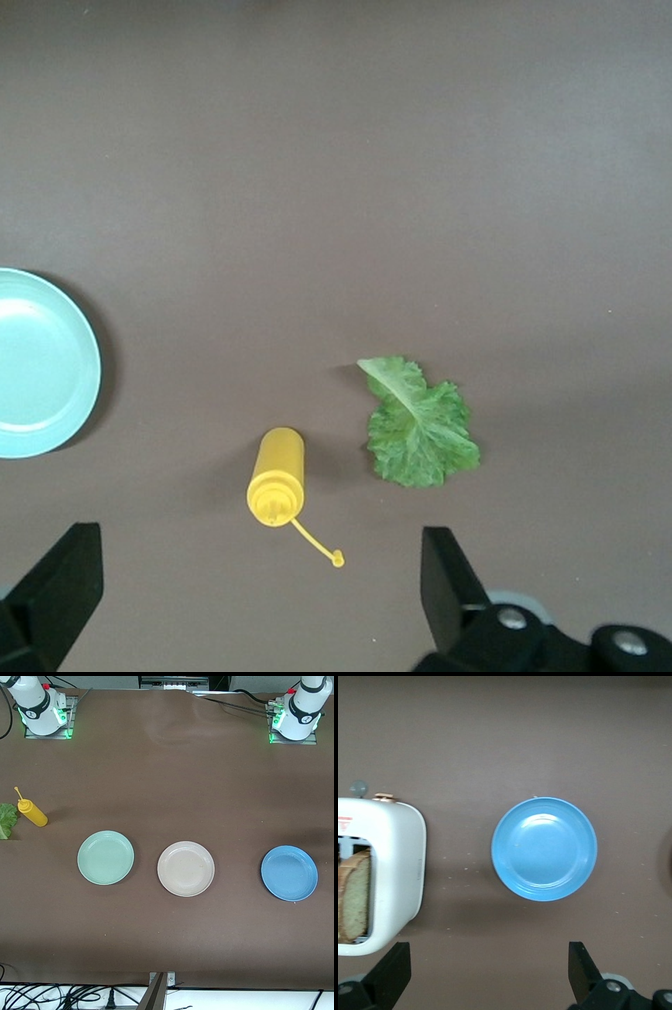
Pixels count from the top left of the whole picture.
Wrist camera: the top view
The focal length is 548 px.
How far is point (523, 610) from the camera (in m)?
0.10
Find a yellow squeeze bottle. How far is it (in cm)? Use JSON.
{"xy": [276, 475], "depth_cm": 45.8}
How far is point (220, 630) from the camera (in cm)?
62.5
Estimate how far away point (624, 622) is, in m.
0.62
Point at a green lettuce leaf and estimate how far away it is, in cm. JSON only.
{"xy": [415, 422], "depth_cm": 56.7}
